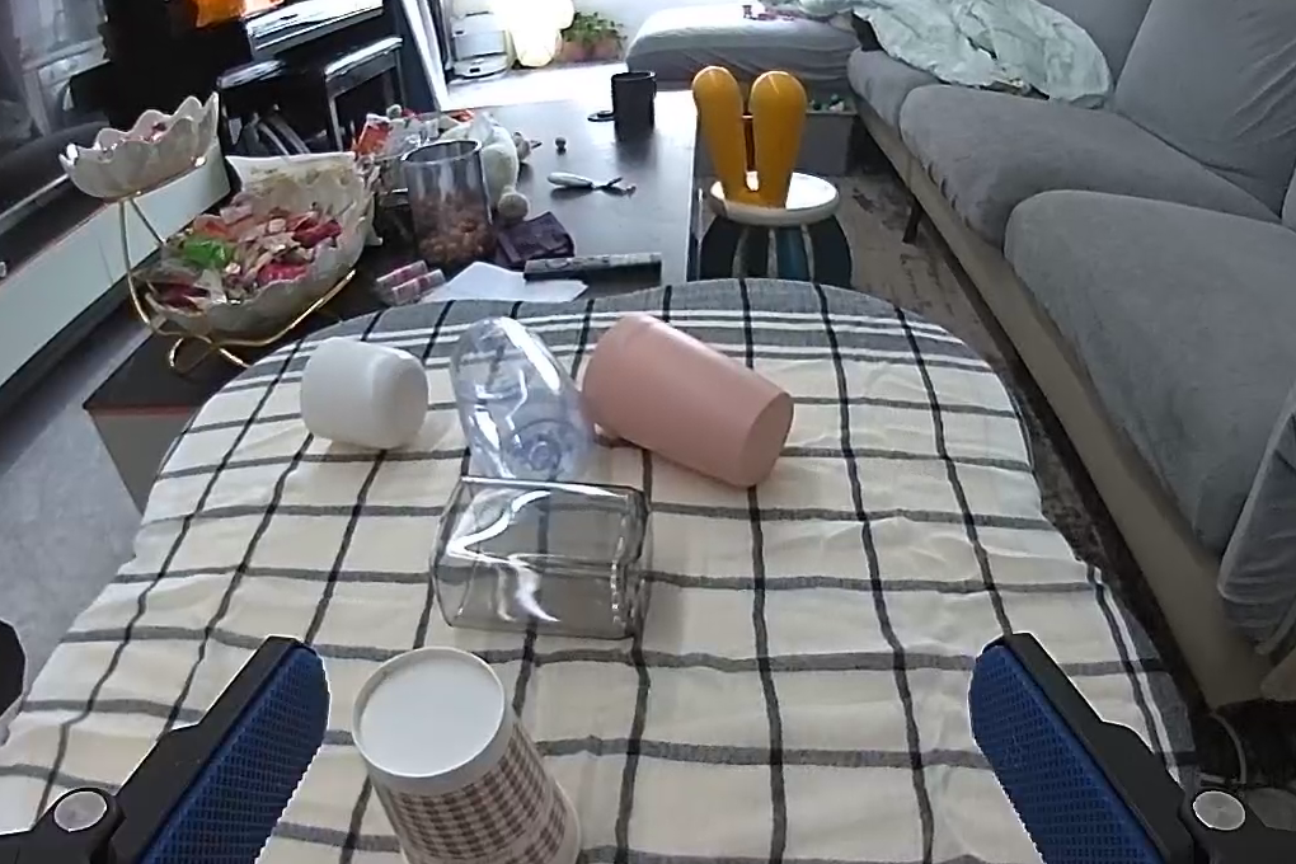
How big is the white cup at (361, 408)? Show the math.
True size ≈ 6.9 cm
Edges: (353, 449), (374, 343)
Size in the image = √((374 − 353)² + (449 − 343)²) = 108 px
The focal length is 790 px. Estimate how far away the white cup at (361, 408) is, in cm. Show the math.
Distance = focal length × true size ÷ size in the image = 790 × 6.9 ÷ 108 = 50.5 cm
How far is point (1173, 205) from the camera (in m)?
1.009
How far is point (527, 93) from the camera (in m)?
3.583
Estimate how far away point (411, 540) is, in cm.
42.5
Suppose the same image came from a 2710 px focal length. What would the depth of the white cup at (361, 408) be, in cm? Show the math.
Distance = focal length × true size ÷ size in the image = 2710 × 6.9 ÷ 108 = 173.1 cm
